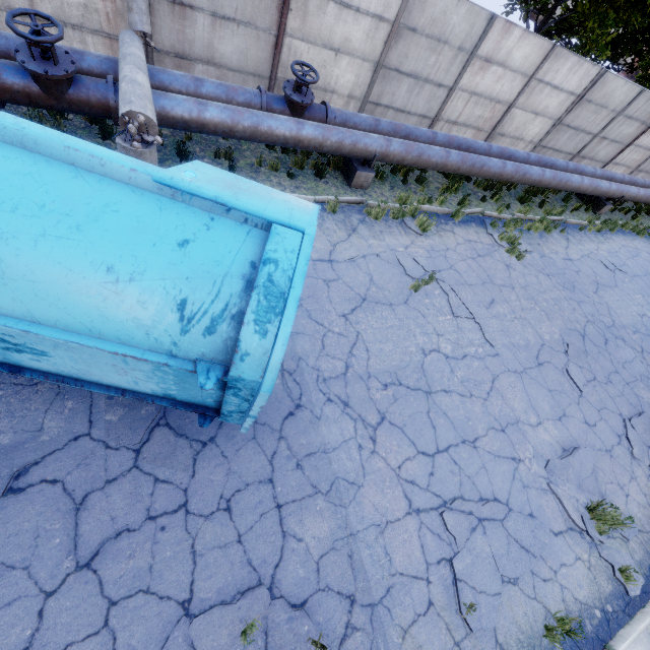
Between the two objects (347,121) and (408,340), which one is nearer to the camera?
(408,340)

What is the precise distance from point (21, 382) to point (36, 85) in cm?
468

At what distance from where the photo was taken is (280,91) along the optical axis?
8.97m

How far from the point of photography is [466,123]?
11.7 meters

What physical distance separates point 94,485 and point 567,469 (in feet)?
23.9

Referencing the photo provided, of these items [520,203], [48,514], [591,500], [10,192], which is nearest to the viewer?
[10,192]

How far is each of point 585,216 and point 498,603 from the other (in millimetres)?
15104

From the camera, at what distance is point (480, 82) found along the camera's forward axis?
1059 centimetres

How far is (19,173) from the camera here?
7.52 feet

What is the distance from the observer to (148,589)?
3285 millimetres

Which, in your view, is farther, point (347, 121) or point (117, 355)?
point (347, 121)

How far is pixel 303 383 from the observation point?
5102mm

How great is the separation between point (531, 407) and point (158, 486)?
6627 mm

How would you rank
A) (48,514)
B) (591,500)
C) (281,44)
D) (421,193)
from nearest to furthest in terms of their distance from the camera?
(48,514) < (591,500) < (281,44) < (421,193)

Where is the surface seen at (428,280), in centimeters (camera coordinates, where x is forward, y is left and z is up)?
(738, -234, 100)

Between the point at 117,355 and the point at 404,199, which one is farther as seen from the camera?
the point at 404,199

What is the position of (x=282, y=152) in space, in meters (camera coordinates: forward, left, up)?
(8.46, 1.10, 4.48)

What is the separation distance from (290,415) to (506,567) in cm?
368

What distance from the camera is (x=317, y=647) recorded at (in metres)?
3.28

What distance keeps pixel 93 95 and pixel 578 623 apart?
1051cm

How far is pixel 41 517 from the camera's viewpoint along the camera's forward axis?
331 centimetres

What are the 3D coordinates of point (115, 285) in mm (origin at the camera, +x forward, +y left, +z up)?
(2383, 1538, 287)

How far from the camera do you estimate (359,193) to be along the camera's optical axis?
8.69 m
